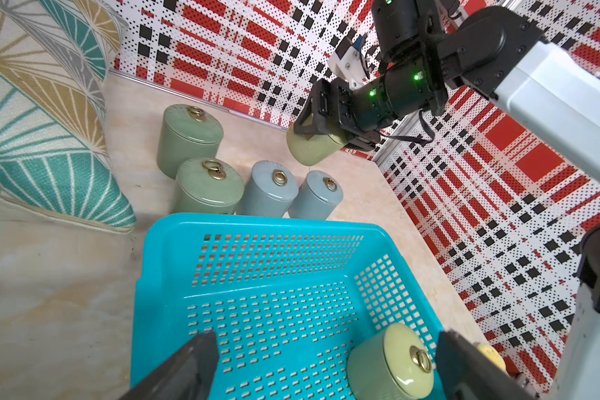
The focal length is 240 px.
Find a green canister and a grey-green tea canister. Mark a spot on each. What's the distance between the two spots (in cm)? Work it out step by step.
Green canister: at (391, 378), depth ≈ 28.0 cm
Grey-green tea canister: at (191, 136), depth ≈ 33.6 cm
Offset in the image plane ≈ 38.8 cm
Depth offset = 33.6 - 28.0 = 5.6 cm
Total distance = √(offset in the image plane² + depth offset²) = √(38.8² + 5.6²) = 39.2 cm
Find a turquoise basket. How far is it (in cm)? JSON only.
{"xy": [294, 288], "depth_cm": 37.9}
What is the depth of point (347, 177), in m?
0.721
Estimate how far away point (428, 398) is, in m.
0.320
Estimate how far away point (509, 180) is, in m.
0.657
